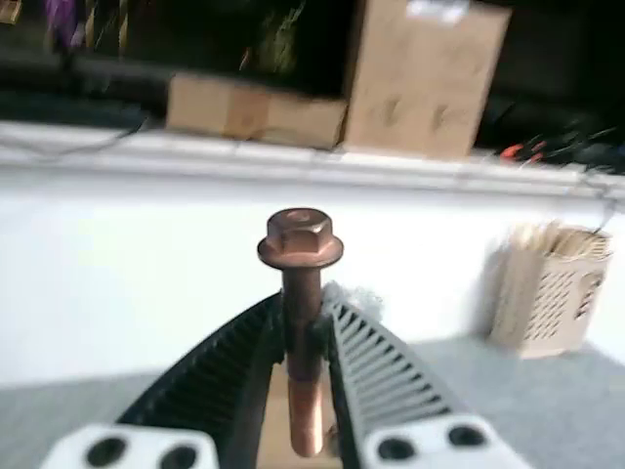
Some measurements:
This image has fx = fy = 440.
Judging from the image, the pale perforated holder is about 19.1 centimeters long.
Ranking the pale perforated holder and the copper bolt by depth, the farther comes out as the pale perforated holder.
In the real scene, the pale perforated holder at x=549, y=291 and the copper bolt at x=301, y=294 are separated by 58.3 centimeters, point to point.
